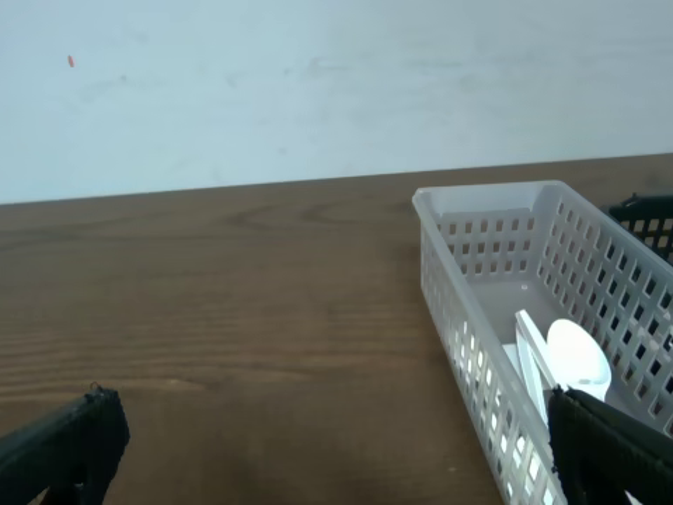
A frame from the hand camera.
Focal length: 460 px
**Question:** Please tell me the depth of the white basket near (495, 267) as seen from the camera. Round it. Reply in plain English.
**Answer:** The depth of the white basket near (495, 267) is 41 cm.

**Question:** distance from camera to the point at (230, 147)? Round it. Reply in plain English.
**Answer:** The depth of the point at (230, 147) is 57 cm.

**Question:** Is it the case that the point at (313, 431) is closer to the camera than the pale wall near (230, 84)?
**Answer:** yep

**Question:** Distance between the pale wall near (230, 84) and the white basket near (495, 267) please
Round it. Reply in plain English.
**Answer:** The segment joining the pale wall near (230, 84) and the white basket near (495, 267) has a length of 36 cm.

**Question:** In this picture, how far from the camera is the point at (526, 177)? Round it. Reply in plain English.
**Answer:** Relative to the camera, the point at (526, 177) sits at a depth of 61 cm.

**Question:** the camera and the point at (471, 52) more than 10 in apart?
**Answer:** yep

